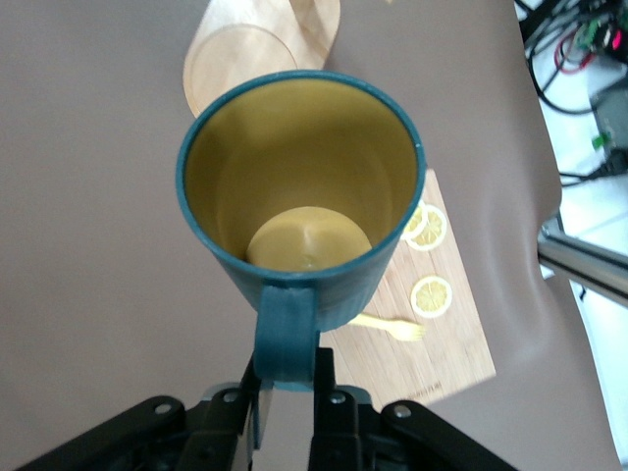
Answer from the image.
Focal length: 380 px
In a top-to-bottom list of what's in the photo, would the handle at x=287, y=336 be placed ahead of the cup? No.
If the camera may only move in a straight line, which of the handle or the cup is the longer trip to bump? The cup.
